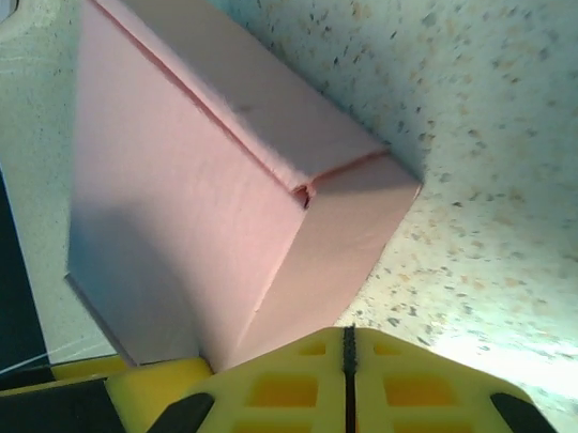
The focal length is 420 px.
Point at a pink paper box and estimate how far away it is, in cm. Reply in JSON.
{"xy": [237, 207], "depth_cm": 11.0}
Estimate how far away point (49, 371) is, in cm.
19.2
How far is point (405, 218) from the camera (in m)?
0.130
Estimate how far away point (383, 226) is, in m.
0.126
